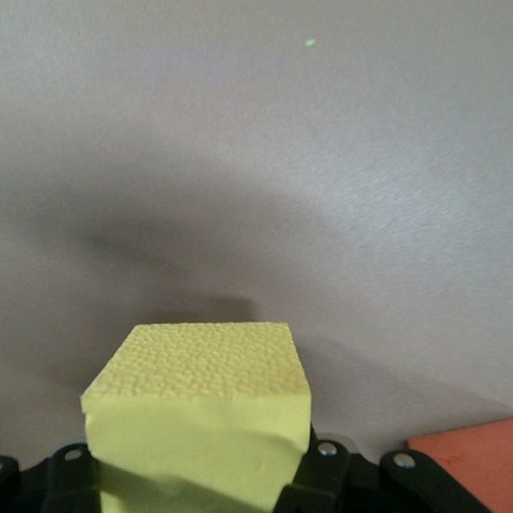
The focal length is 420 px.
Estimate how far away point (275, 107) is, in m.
0.18
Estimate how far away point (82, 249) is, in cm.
19.5
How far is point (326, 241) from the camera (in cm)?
18.5
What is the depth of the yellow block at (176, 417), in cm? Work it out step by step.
True size: about 5.8 cm
Edge pixels: (87, 419), (309, 416)
Size in the image = sqrt((309 - 87)^2 + (419 - 416)^2) = 222 px
Depth = focal length * true size / size in the image = 420 * 5.8 / 222 = 11.0 cm
